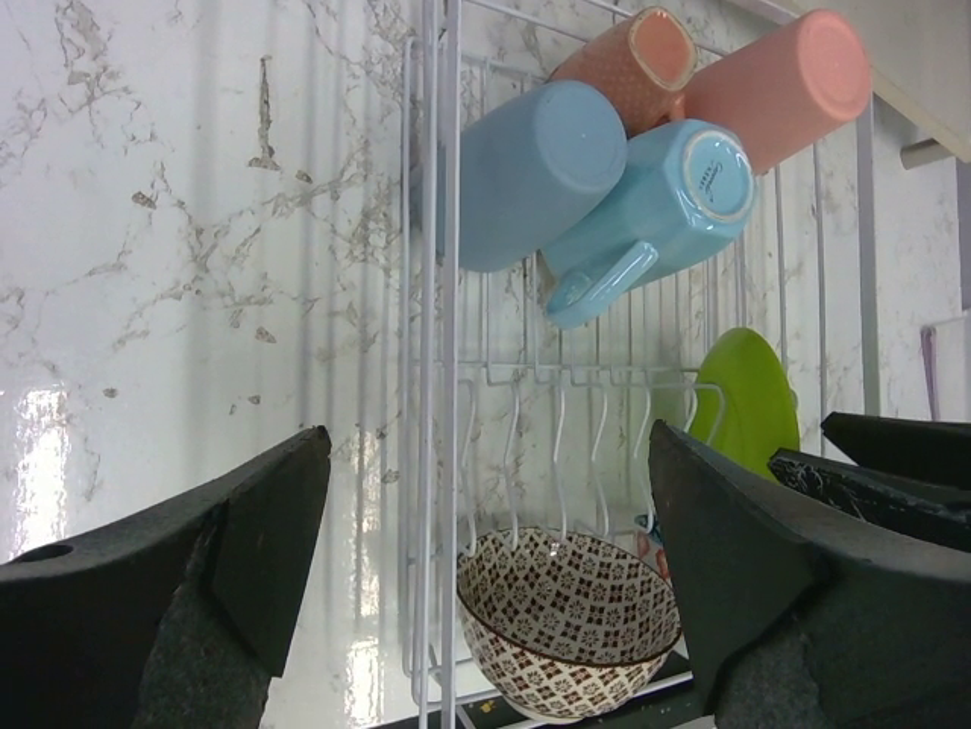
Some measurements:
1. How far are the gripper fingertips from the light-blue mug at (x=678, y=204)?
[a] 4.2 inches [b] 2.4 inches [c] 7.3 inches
c
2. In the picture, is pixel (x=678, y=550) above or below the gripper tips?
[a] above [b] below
b
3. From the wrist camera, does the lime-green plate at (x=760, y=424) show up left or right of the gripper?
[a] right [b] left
a
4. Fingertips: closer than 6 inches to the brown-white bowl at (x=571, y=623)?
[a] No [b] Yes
a
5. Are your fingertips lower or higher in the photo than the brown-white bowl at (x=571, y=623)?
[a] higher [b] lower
a
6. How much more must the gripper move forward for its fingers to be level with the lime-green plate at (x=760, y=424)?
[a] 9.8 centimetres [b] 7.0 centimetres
a
